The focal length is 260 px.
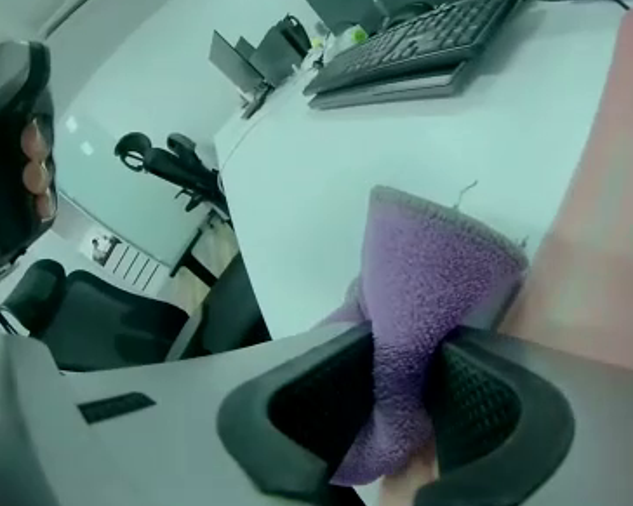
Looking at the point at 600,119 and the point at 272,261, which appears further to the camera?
the point at 272,261

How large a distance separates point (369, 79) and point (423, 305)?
32.1 centimetres

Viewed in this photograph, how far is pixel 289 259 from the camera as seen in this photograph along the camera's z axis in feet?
0.848

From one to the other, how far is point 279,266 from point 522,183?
0.220 m

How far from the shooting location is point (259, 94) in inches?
63.26

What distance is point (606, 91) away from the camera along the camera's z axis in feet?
0.250

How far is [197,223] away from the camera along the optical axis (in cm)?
373.8

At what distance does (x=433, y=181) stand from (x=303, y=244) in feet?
0.440

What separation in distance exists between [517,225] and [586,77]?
0.134 m

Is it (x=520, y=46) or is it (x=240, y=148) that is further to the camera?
(x=240, y=148)

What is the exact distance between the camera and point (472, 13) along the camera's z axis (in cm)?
15.8

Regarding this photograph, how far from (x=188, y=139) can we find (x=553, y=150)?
3559mm

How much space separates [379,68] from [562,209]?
27.1 cm

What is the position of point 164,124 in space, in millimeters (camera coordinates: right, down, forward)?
(-2068, -1521, 3152)

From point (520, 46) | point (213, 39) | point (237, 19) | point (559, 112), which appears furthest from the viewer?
point (237, 19)

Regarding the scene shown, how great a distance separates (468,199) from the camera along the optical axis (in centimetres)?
13.7

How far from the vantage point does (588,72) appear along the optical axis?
0.089 metres

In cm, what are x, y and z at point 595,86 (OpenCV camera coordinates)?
(17.5, -10.3, 8.3)

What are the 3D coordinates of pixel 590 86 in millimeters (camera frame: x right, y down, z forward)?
(174, -104, 86)

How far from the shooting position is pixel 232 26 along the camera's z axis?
2.833 meters

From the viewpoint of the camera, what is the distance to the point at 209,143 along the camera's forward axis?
3.414 meters

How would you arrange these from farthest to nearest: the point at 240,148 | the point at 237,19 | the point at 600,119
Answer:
the point at 237,19
the point at 240,148
the point at 600,119

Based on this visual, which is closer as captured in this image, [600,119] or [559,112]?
[600,119]
